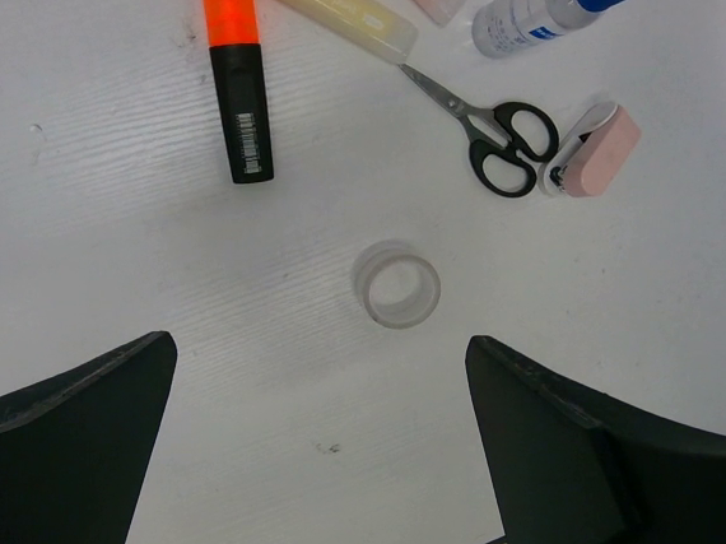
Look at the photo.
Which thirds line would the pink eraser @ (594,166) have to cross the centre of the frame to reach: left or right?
left
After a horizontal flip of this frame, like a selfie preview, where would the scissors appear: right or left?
left
